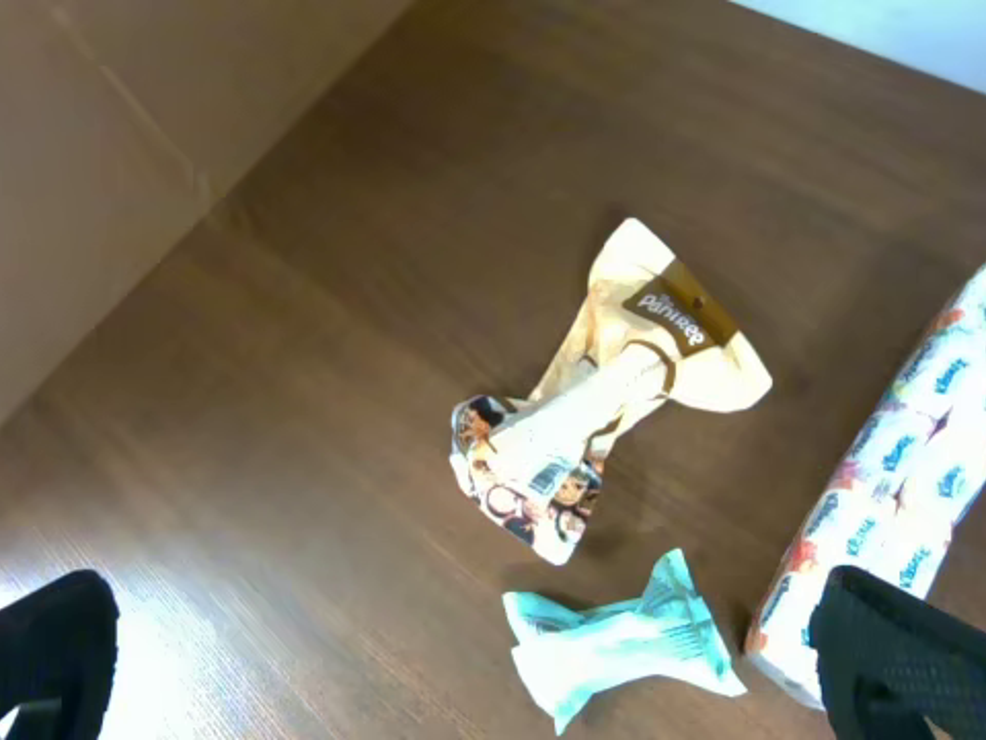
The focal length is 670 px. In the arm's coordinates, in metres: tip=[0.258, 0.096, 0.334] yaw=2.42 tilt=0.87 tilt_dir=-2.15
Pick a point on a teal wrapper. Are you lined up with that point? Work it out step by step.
Teal wrapper: at (623, 650)
Spot straight below the gripper: (571, 646)
Error right in the image ~ 0.028 m
Error up in the image ~ -0.002 m
Image right, in the arm's axes = (cos(yaw), sin(yaw)) = (cos(2.42), sin(2.42)) = (-0.751, 0.661)
Image up, in the arm's axes = (-sin(yaw), cos(yaw)) = (-0.661, -0.751)
Move = error right * image right + error up * image up = 0.028 * (-0.751, 0.661) + (-0.002) * (-0.661, -0.751) = (-0.020, 0.020) m
New position = tip + move = (0.258, 0.096) + (-0.020, 0.020) = (0.238, 0.116) m
Length of the move = sqrt((-0.020)**2 + 0.020**2) = 0.028 m
Lined up (within 0.02 m)? 0.028 >= 0.02, so no
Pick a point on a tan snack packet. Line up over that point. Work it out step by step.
Tan snack packet: at (623, 381)
Spot straight below the gripper: (571, 646)
Error right in the image ~ 0.039 m
Error up in the image ~ 0.159 m
Image right, in the arm's axes = (cos(yaw), sin(yaw)) = (cos(2.42), sin(2.42)) = (-0.751, 0.661)
Image up, in the arm's axes = (-sin(yaw), cos(yaw)) = (-0.661, -0.751)
Move = error right * image right + error up * image up = 0.039 * (-0.751, 0.661) + 0.159 * (-0.661, -0.751) = (-0.134, -0.094) m
New position = tip + move = (0.258, 0.096) + (-0.134, -0.094) = (0.124, 0.002) m
Length of the move = sqrt((-0.134)**2 + (-0.094)**2) = 0.164 m
Already lined up (within 0.02 m)? 0.164 >= 0.02, so no
